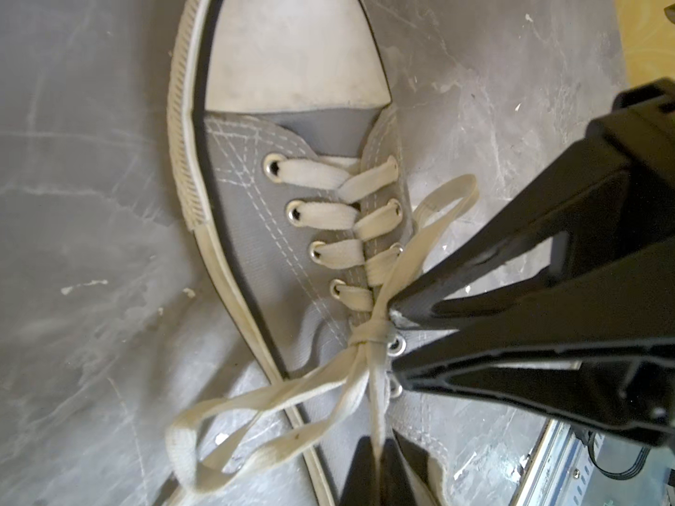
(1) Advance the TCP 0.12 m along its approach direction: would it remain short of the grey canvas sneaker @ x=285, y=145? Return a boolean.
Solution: false
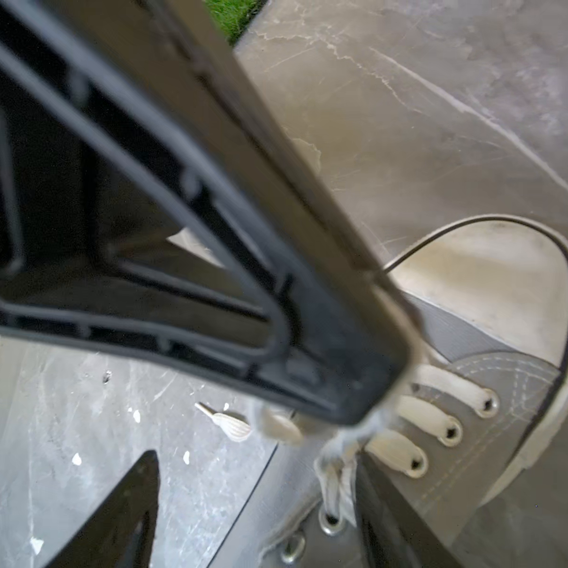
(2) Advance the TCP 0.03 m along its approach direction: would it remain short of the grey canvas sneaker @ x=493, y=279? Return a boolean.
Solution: true
